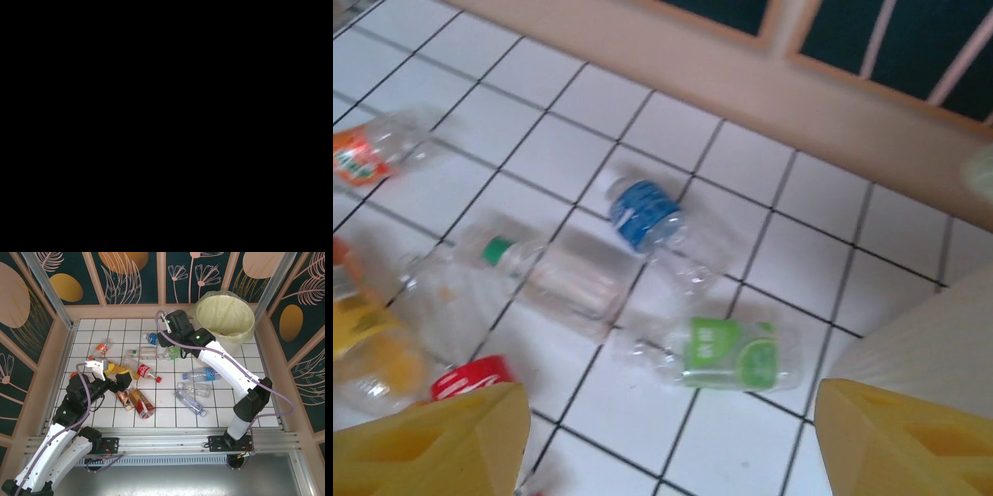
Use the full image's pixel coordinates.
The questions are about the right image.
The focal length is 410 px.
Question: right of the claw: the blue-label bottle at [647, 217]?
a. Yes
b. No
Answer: b. No

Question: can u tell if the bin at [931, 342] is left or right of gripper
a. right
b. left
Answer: a. right

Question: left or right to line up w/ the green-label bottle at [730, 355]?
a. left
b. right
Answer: b. right

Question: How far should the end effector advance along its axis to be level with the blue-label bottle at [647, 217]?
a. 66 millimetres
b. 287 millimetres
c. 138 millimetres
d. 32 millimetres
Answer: b. 287 millimetres

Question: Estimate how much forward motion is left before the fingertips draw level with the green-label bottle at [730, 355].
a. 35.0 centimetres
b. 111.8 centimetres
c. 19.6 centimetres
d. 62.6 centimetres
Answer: c. 19.6 centimetres

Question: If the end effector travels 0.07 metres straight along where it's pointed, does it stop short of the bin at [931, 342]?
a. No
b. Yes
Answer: b. Yes

